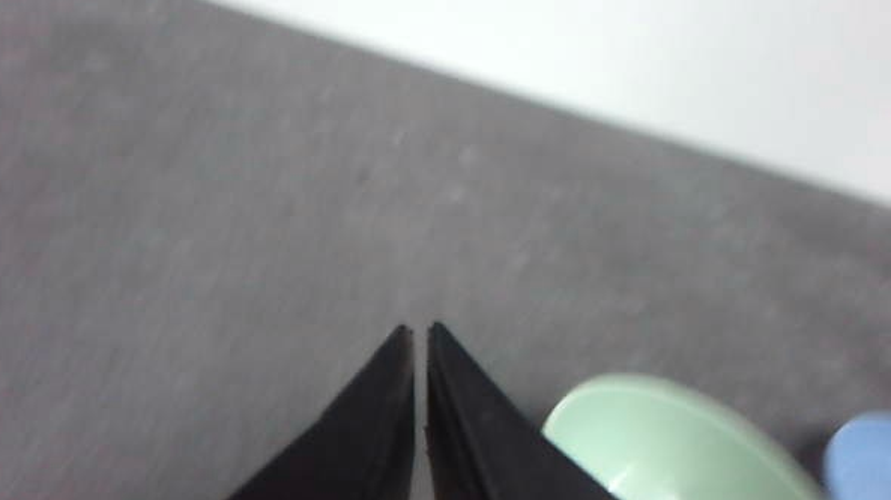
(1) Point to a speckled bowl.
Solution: No speckled bowl visible.
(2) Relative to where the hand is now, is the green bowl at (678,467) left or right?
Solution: right
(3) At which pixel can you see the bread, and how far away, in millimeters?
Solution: Can't see any bread.
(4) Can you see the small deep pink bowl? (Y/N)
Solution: N.
